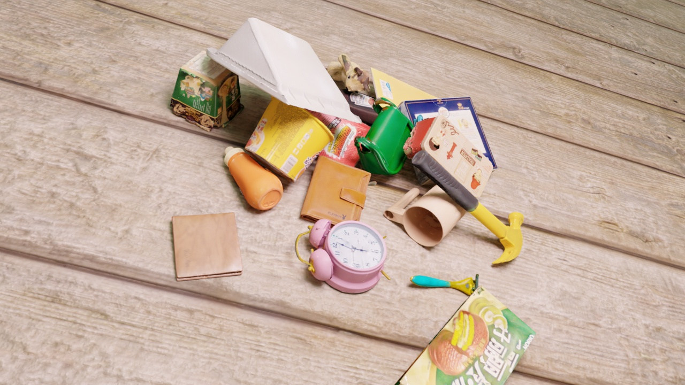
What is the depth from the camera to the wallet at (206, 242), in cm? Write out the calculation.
Edge pixels: (173, 246), (239, 246)
Actual size across the view ≈ 10.5 cm
Apparent size = 239 − 173 = 66 px
Focal length ≈ 490 px
Distance = focal length × actual size ÷ apparent size = 490 × 10.5 ÷ 66 = 78.0 cm
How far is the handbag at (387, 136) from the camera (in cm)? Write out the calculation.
Edge pixels: (397, 107), (365, 170)
Actual size across the view ≈ 13.9 cm
Apparent size = √((397 − 365)² + (170 − 107)²) = 71 px
Distance = focal length × actual size ÷ apparent size = 490 × 13.9 ÷ 71 = 95.9 cm
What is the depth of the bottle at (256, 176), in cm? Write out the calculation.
Edge pixels: (225, 149), (278, 202)
Actual size across the view ≈ 13.3 cm
Apparent size = √((278 − 225)² + (202 − 149)²) = 75 px
Distance = focal length × actual size ÷ apparent size = 490 × 13.3 ÷ 75 = 86.9 cm
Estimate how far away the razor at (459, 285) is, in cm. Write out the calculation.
Edge pixels: (411, 282), (477, 285)
Actual size across the view ≈ 11.2 cm
Apparent size = √((477 − 411)² + (285 − 282)²) = 66 px
Distance = focal length × actual size ÷ apparent size = 490 × 11.2 ÷ 66 = 83.2 cm
